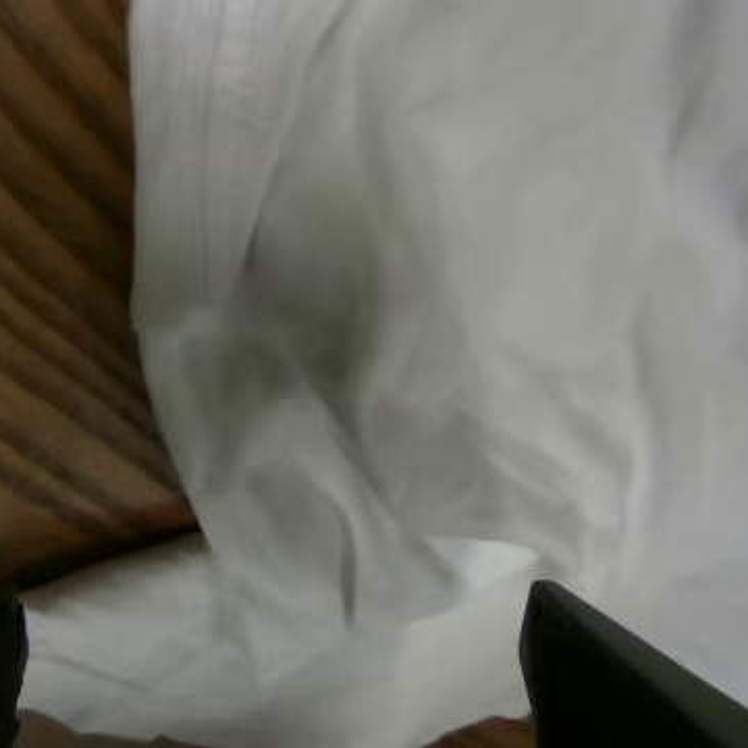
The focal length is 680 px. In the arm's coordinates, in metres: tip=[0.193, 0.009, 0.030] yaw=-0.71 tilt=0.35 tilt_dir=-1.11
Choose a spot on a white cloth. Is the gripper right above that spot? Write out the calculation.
White cloth: pixel (539, 229)
Spot straight below the gripper: (202, 427)
Gap right in the picture ≈ 0.068 m
Gap up in the picture ≈ 0.032 m
Picture right, in the arm's axes = (cos(yaw), sin(yaw)) = (cos(-0.71), sin(-0.71)) = (0.758, -0.652)
Picture up, in the arm's axes = (-sin(yaw), cos(yaw)) = (0.652, 0.758)
Move = gap right * picture right + gap up * picture up = 0.068 * (0.758, -0.652) + 0.032 * (0.652, 0.758) = (0.072, -0.020) m
Target = tip + move = (0.193, 0.009) + (0.072, -0.020) = (0.265, -0.011) m
Length of the move = sqrt(0.072^2 + (-0.020)^2) = 0.075 m
Lined up (within 0.02 m)? 0.075 >= 0.02, so no
